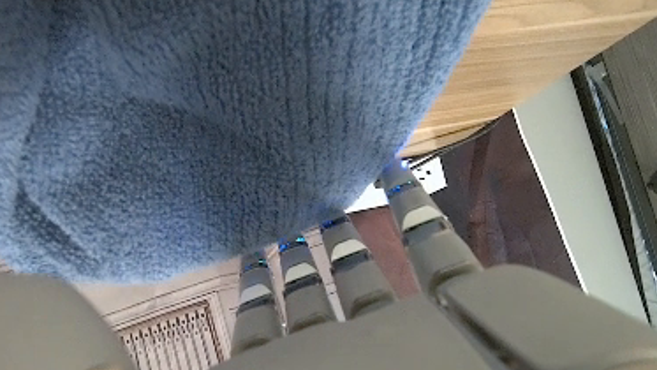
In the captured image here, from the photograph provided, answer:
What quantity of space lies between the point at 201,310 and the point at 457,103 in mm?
388

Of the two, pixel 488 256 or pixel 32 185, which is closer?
pixel 32 185

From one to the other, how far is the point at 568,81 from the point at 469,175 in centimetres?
148.1

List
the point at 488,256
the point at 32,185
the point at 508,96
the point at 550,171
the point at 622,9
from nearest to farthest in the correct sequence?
the point at 32,185 → the point at 622,9 → the point at 508,96 → the point at 488,256 → the point at 550,171

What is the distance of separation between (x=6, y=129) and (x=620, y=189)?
210.6 centimetres

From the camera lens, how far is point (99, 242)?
0.131 meters

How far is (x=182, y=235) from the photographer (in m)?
0.139

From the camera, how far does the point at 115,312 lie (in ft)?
1.569

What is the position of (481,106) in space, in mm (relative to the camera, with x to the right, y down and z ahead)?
(153, -72, 457)

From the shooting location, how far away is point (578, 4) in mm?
300

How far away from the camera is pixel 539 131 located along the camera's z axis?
1.843 meters

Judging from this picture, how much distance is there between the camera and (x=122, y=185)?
12.8 cm

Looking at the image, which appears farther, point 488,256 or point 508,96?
point 488,256

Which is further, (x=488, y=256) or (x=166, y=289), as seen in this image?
(x=488, y=256)

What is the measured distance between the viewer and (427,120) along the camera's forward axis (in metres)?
0.451

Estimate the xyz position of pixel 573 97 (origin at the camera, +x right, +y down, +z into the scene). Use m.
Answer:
(0.990, -0.321, 1.917)

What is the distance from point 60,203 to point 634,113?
6.673 feet

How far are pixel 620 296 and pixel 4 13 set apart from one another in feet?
7.035

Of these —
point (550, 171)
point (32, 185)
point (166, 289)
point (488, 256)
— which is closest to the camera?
point (32, 185)

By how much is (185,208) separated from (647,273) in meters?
2.095

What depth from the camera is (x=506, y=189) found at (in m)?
0.708

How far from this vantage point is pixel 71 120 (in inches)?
4.54

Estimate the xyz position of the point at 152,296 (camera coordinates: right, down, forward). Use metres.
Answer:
(-0.244, 0.142, 0.497)
